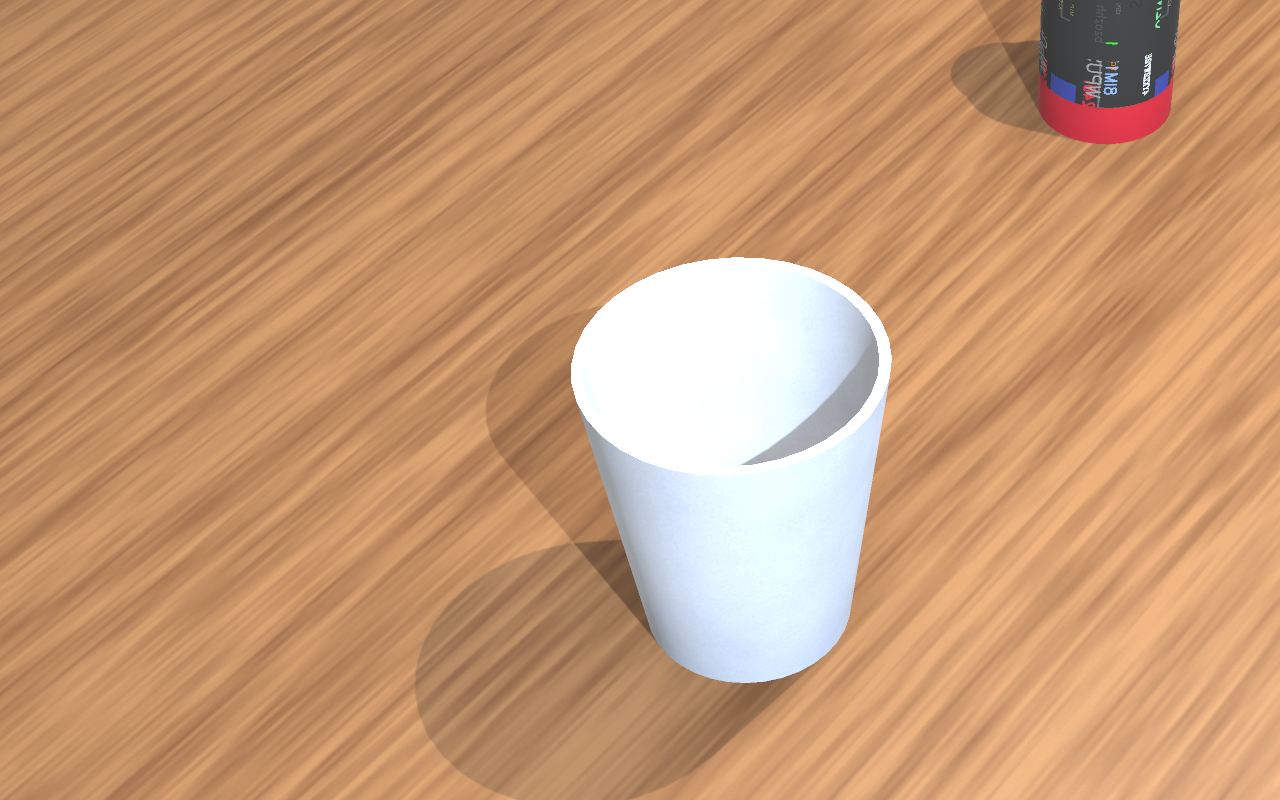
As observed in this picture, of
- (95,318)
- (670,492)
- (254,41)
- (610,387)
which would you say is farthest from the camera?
(254,41)

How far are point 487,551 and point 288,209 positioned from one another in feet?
0.587

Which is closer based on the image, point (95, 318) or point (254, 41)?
point (95, 318)

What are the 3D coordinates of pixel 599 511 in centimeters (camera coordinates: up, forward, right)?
(-3.2, 71.8, -1.2)

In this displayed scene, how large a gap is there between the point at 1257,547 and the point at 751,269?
165 mm

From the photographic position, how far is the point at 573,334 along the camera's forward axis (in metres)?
0.775

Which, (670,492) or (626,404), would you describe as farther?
(626,404)

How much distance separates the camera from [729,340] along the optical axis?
66.5 centimetres

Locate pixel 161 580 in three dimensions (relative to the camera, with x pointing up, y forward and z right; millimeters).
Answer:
(-52, 712, -138)

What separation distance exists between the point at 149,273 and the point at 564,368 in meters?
0.150

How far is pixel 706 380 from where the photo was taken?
67.2cm

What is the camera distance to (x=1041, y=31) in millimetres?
816

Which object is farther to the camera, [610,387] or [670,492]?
[610,387]

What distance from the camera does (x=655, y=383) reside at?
66.5 cm

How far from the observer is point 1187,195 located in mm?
800

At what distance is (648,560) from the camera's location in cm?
64.0

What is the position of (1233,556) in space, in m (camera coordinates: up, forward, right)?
(-0.043, 0.686, 0.164)

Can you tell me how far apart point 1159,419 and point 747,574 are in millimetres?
165

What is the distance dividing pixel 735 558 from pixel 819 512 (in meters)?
0.024

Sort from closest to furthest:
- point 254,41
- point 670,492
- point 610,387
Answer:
point 670,492
point 610,387
point 254,41

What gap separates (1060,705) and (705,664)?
95 mm

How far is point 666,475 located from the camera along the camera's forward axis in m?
0.601

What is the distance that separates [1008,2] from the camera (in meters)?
0.885
